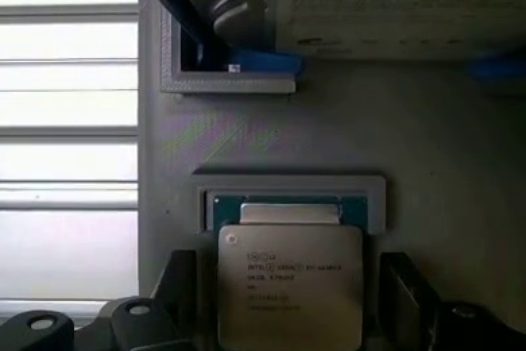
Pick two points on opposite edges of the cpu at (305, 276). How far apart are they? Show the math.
True span: about 4.2 cm
Edges: (216, 276), (364, 276)
Span in pixels = 364 - 216 = 148 px
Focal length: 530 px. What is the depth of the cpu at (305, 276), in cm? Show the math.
Depth = focal length * true span / span in pixels = 530 * 4.2 / 148 = 15.0 cm
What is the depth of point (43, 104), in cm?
17.6
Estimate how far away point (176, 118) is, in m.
0.17
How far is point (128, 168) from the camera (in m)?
0.17
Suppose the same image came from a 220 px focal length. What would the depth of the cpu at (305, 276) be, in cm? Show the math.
Depth = focal length * true span / span in pixels = 220 * 4.2 / 148 = 6.2 cm
